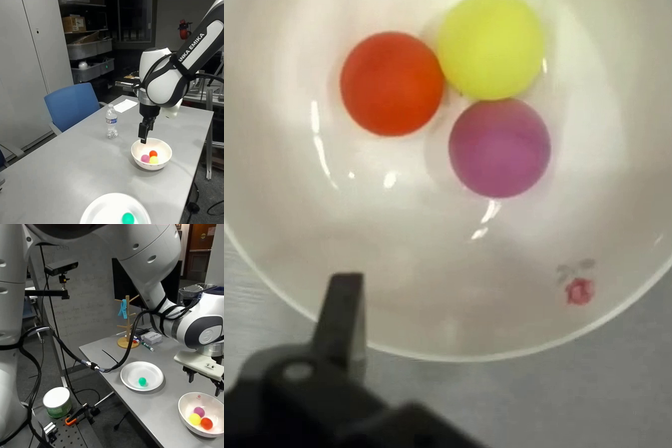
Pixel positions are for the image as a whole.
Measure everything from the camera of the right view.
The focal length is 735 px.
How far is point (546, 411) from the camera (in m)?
0.367
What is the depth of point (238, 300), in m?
0.355
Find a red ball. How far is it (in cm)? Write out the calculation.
Position in the image: (392, 83)
Edges: (339, 84), (445, 84)
Apparent span = 445 - 339 = 106 px
Real span ≈ 3.9 cm
Distance = focal length * real span / apparent span = 735 * 3.9 / 106 = 27.0 cm
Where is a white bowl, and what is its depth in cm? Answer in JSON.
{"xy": [624, 91], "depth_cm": 27.6}
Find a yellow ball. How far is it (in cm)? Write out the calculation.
Position in the image: (492, 45)
Edges: (436, 45), (546, 45)
Apparent span = 546 - 436 = 110 px
Real span ≈ 3.9 cm
Distance = focal length * real span / apparent span = 735 * 3.9 / 110 = 26.1 cm
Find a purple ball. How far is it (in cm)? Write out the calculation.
Position in the image: (499, 149)
Edges: (448, 153), (551, 146)
Apparent span = sqrt((551 - 448)^2 + (153 - 146)^2) = 103 px
Real span ≈ 3.8 cm
Distance = focal length * real span / apparent span = 735 * 3.8 / 103 = 27.1 cm
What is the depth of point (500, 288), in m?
0.285
